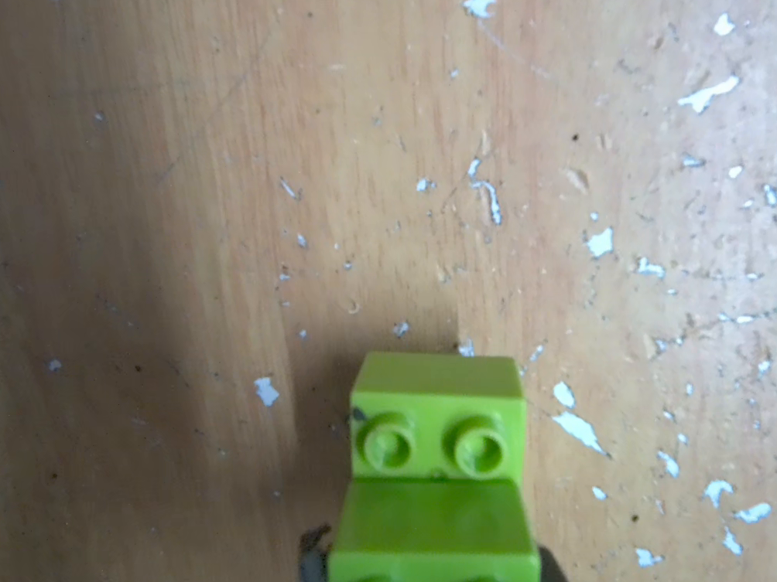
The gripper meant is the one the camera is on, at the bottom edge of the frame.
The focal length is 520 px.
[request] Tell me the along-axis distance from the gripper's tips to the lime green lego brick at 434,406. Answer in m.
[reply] roughly 0.008 m
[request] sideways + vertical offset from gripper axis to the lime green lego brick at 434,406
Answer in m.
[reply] right 0.002 m; up 0.030 m
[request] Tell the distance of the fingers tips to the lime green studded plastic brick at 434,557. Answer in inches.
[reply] roughly 1.1 in
